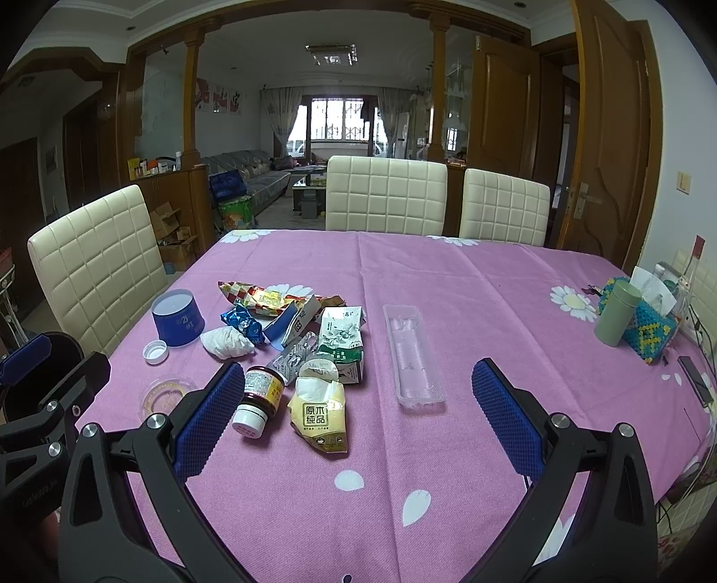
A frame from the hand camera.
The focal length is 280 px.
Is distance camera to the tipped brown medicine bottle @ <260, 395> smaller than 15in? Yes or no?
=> yes
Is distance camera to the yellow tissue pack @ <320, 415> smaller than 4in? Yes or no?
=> no
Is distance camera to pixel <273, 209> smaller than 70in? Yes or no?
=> no
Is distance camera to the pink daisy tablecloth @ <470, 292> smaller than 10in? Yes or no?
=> no
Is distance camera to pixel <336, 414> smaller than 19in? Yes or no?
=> yes
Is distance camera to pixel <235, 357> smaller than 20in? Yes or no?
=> yes
